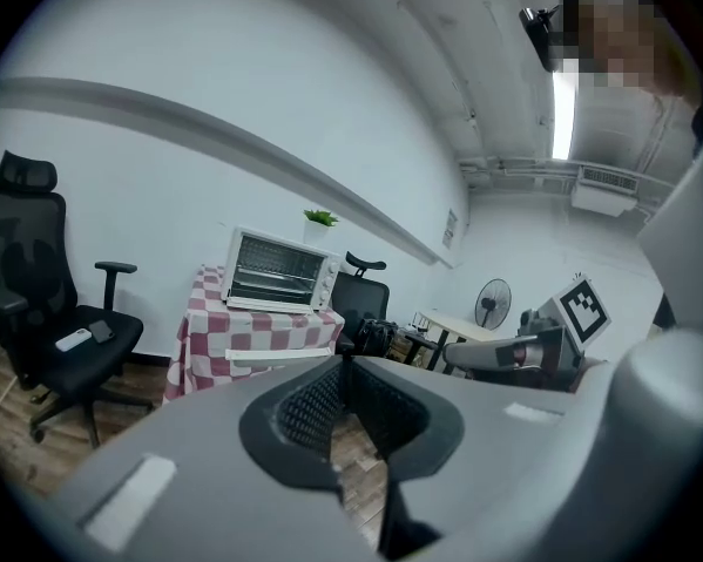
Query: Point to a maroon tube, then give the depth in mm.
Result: Not in frame.
